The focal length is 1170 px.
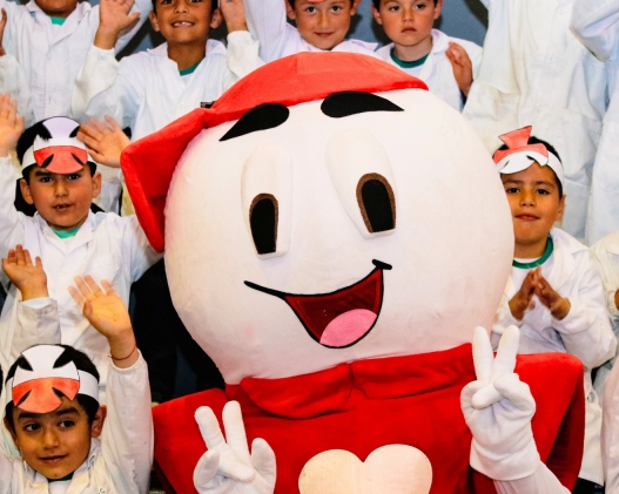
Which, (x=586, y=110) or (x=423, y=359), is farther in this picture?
(x=586, y=110)

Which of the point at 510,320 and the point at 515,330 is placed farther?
the point at 510,320

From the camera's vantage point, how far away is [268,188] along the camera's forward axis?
81.4 inches

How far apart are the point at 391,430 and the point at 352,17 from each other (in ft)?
9.02

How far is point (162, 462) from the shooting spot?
7.55 ft

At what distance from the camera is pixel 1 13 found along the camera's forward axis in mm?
4199

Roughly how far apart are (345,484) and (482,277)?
1.48 feet

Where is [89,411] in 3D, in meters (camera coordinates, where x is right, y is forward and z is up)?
(-0.50, 2.66, -0.37)

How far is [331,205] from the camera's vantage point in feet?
6.74

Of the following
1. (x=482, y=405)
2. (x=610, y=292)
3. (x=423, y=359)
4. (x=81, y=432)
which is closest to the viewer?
(x=482, y=405)

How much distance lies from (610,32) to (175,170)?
184 centimetres

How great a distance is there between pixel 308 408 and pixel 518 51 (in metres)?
2.19

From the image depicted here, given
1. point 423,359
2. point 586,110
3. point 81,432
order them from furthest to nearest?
point 586,110 > point 81,432 > point 423,359

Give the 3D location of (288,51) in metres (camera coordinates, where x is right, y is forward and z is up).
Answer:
(-0.07, 4.00, 0.67)

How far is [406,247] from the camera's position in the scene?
2.06 meters

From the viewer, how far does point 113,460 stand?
2.55 meters

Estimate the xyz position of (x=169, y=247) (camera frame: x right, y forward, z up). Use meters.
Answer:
(-0.27, 2.24, 0.00)

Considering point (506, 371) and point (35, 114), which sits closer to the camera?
point (506, 371)

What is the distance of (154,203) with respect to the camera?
7.72 ft

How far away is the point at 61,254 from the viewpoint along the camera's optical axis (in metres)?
3.32

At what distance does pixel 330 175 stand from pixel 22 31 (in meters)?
2.54

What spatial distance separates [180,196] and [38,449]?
0.75 m

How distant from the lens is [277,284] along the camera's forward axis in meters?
2.06
